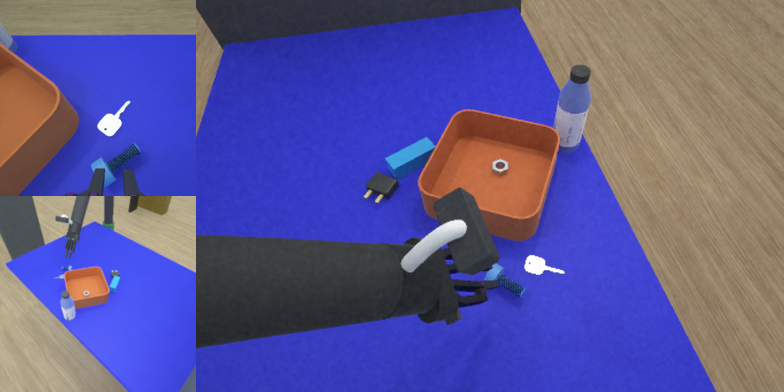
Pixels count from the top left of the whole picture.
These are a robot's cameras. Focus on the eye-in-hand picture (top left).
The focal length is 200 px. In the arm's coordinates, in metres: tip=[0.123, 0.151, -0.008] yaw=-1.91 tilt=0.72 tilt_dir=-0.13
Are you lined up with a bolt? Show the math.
Bolt: pixel (115, 163)
Spot straight below the gripper: (124, 184)
Gap right in the picture ≈ -0.008 m
Gap up in the picture ≈ 0.020 m
Picture right, in the arm's axes = (cos(yaw), sin(yaw)) = (cos(-1.91), sin(-1.91)) = (-0.333, -0.943)
Picture up, in the arm's axes = (-sin(yaw), cos(yaw)) = (0.943, -0.333)
Move = gap right × picture right + gap up × picture up = -0.008 × (-0.333, -0.943) + 0.020 × (0.943, -0.333) = (0.022, 0.001) m
Goal = tip + move = (0.123, 0.151) + (0.022, 0.001) = (0.145, 0.152) m
Length of the move = √(0.022² + 0.001²) = 0.022 m
Lined up (within 0.02 m)? 0.022 ≥ 0.02, so no
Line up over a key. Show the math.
Key: pixel (112, 122)
Spot straight below the gripper: (124, 184)
Gap right in the picture ≈ -0.019 m
Gap up in the picture ≈ 0.078 m
Picture right, in the arm's axes = (cos(yaw), sin(yaw)) = (cos(-1.91), sin(-1.91)) = (-0.333, -0.943)
Picture up, in the arm's axes = (-sin(yaw), cos(yaw)) = (0.943, -0.333)
Move = gap right × picture right + gap up × picture up = -0.019 × (-0.333, -0.943) + 0.078 × (0.943, -0.333) = (0.080, -0.008) m
Goal = tip + move = (0.123, 0.151) + (0.080, -0.008) = (0.203, 0.143) m
Length of the move = √(0.080² + (-0.008)²) = 0.080 m
Lined up to begin with (within 0.02 m)? 0.080 ≥ 0.02, so no
